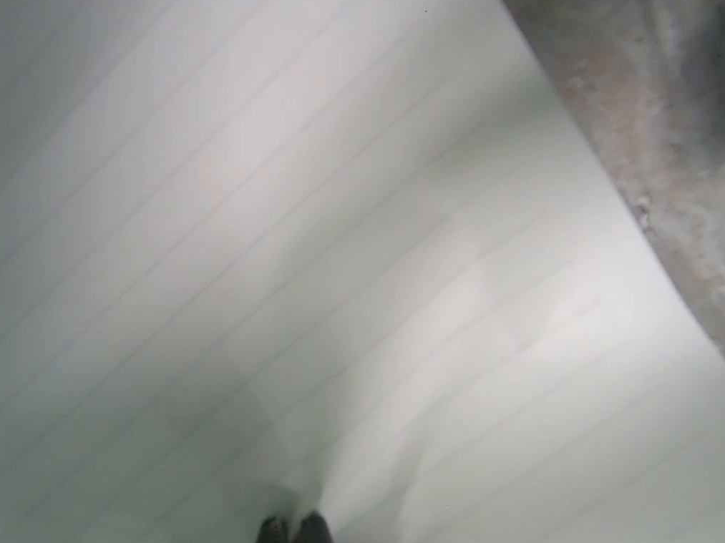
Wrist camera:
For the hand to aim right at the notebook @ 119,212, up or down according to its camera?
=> Up
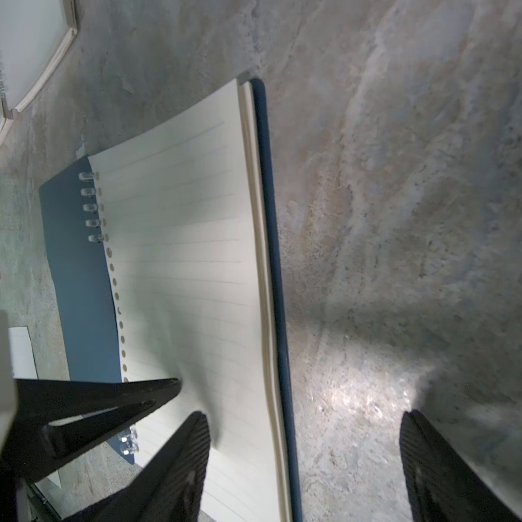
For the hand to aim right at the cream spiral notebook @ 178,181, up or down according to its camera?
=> Up
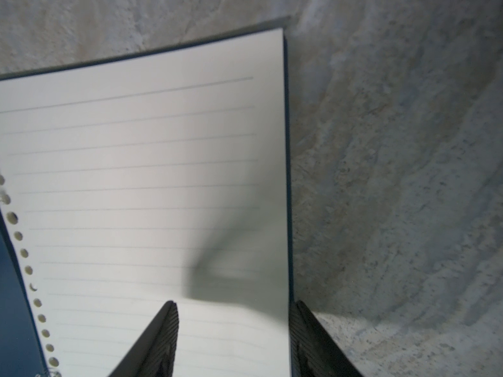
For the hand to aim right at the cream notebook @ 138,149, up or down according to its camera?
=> Up
